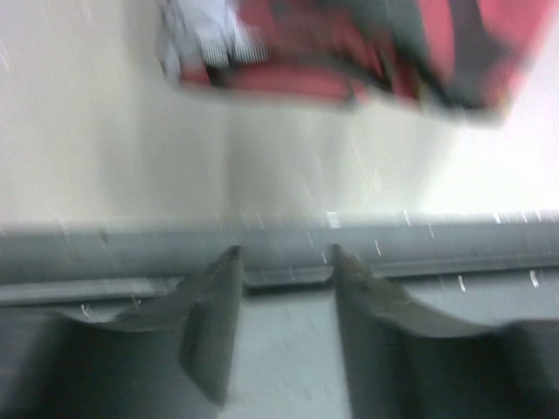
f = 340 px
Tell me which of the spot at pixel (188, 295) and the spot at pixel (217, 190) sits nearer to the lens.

spot at pixel (188, 295)

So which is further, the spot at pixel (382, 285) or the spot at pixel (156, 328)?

spot at pixel (382, 285)

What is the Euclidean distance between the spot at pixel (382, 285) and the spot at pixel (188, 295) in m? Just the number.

0.054

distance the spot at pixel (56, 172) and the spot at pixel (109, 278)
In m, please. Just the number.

0.052

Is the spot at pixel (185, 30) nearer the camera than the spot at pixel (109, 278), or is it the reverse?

spot at pixel (185, 30)

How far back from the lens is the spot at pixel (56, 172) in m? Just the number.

0.125

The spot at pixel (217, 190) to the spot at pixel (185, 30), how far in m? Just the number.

0.072

